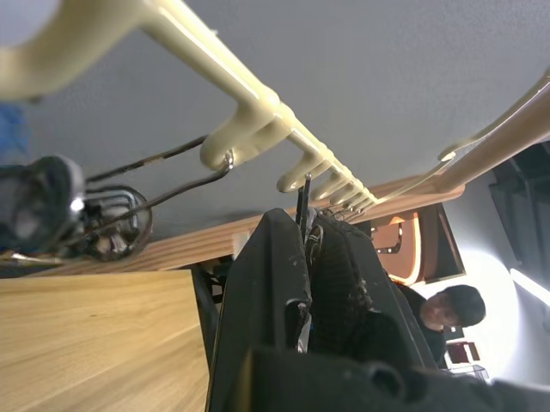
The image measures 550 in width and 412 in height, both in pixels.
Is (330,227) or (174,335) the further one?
(174,335)

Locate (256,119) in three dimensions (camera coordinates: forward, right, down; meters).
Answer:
(0.088, -0.005, -0.023)

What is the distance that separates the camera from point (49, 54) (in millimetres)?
64

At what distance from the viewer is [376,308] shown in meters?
0.061

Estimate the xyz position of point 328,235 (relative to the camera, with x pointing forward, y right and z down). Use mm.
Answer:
(86, 14, 7)

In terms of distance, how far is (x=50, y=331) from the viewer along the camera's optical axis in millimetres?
304

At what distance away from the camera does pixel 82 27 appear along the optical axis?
0.059 m

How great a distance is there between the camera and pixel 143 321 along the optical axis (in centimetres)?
42.7

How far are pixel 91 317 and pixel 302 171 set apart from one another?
33.0 cm

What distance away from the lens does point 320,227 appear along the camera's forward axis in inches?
3.64

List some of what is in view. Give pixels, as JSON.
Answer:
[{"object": "person", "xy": [451, 313]}, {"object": "small metal clip", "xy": [303, 198]}]

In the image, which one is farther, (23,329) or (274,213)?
(23,329)

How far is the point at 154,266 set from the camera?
1.841 feet

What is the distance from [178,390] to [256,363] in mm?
440

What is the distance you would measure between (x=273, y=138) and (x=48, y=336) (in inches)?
12.45

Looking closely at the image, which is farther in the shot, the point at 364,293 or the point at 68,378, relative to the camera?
the point at 68,378

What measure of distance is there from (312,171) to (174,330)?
1.414 feet

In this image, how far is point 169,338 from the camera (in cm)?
46.1
